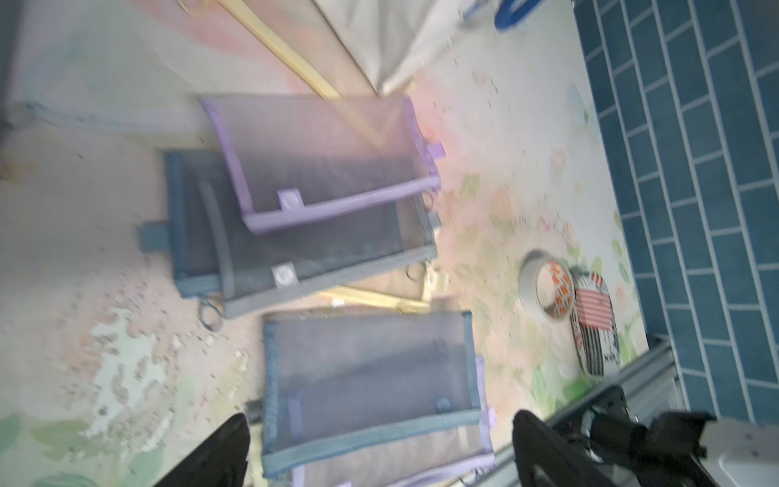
### For a straight-on approach to the purple pencil pouch at x=320, y=158, what lateral and vertical repositioning does the gripper need first?
Left: 2.6 in / up: 1.8 in.

### What is the forward (approach-axis) distance from the jaw tips to the purple pencil pouch at x=320, y=158?
10.1 in.

